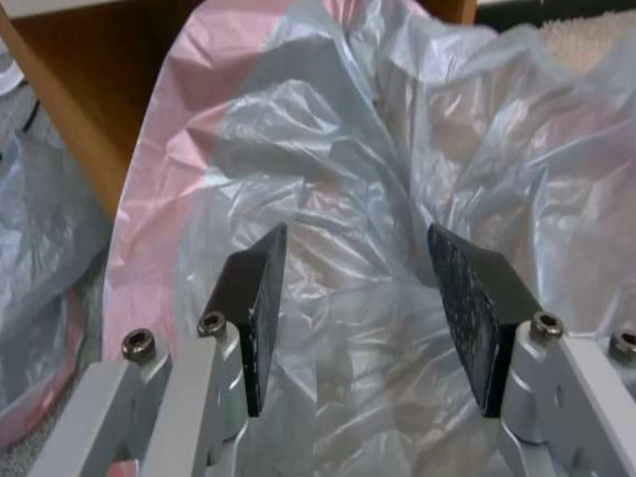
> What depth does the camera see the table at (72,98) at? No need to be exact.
34 cm.
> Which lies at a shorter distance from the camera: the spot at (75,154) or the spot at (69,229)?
The spot at (75,154).
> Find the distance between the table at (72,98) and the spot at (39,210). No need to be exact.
14 cm.
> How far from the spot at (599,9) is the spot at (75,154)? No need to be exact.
95 cm.
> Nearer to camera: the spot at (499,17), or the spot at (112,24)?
The spot at (112,24).
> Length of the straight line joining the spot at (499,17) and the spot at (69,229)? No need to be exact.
79 cm.
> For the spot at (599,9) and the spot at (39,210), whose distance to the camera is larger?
The spot at (599,9).
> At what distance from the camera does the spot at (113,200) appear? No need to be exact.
39 cm.
